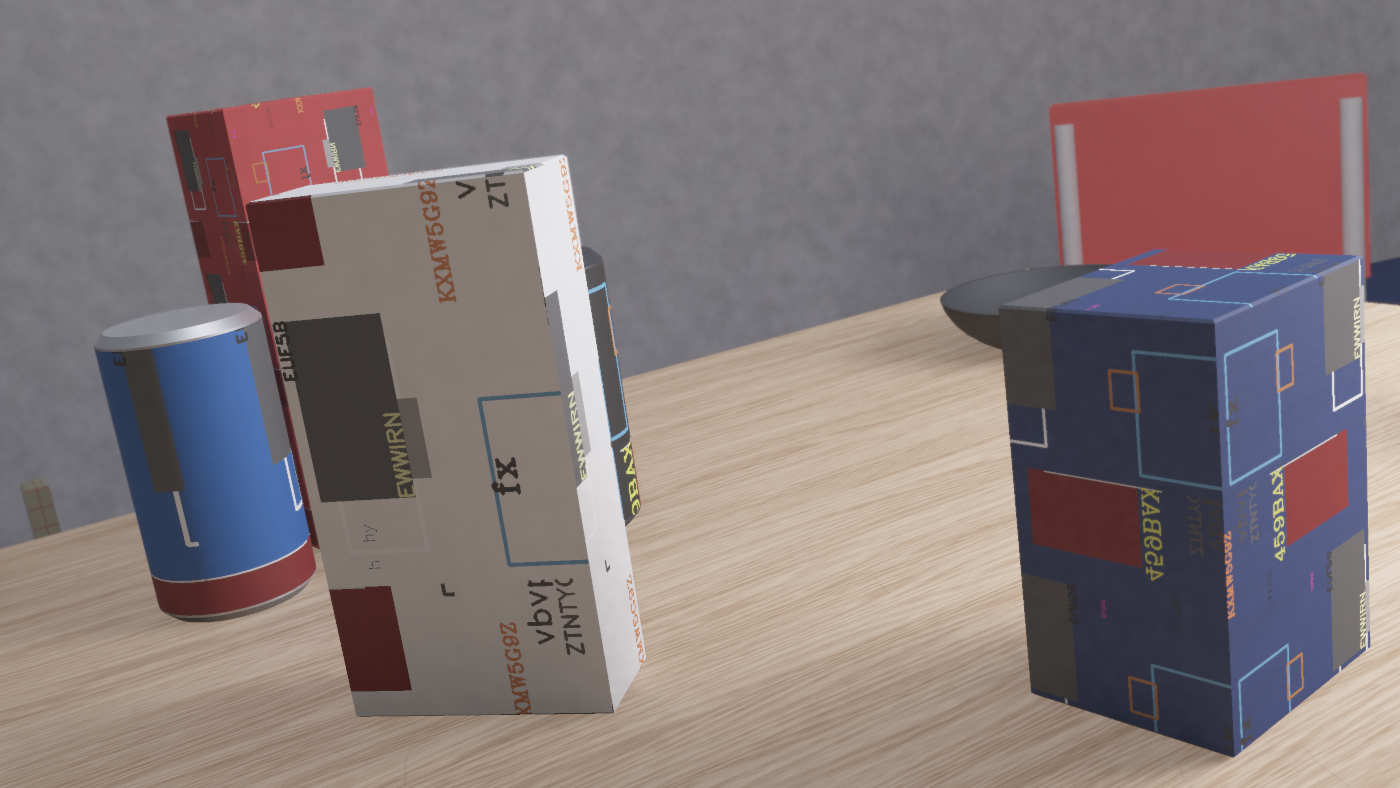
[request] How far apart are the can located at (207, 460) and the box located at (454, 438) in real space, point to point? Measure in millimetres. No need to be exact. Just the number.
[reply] 172
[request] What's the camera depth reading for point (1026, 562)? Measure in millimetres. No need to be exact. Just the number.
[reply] 415
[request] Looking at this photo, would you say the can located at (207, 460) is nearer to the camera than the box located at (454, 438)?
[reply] no
